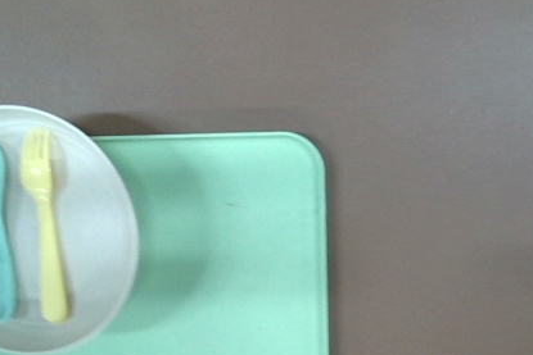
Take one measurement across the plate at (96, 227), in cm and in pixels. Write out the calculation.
Real size ≈ 19.9 cm
Opposite edges: (23, 108), (23, 353)
Size in pixels = 353 - 108 = 245 px
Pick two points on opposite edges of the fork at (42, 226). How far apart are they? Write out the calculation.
Real size ≈ 16.3 cm
Opposite edges: (32, 130), (53, 322)
Size in pixels = √((53 - 32)² + (322 - 130)²) = 193 px
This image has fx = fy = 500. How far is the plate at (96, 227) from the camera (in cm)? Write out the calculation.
Depth = focal length · real size / size in pixels = 500 · 19.9 / 245 = 40.6 cm
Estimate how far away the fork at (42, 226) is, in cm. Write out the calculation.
Depth = focal length · real size / size in pixels = 500 · 16.3 / 193 = 42.2 cm
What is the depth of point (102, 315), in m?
0.40
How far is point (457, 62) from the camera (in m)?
0.40
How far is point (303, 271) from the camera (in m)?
0.43
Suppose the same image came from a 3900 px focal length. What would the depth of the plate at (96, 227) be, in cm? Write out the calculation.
Depth = focal length · real size / size in pixels = 3900 · 19.9 / 245 = 316.8 cm
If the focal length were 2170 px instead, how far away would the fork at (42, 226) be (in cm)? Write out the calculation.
Depth = focal length · real size / size in pixels = 2170 · 16.3 / 193 = 183.3 cm
